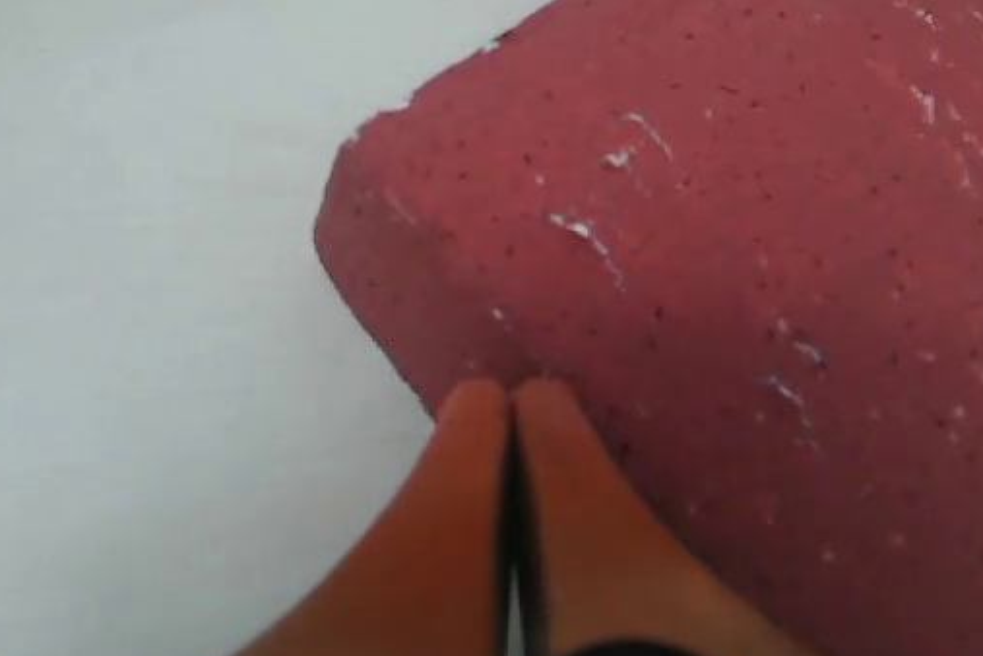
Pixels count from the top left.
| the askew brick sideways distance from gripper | right by 4 cm |
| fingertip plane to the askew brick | 3 cm |
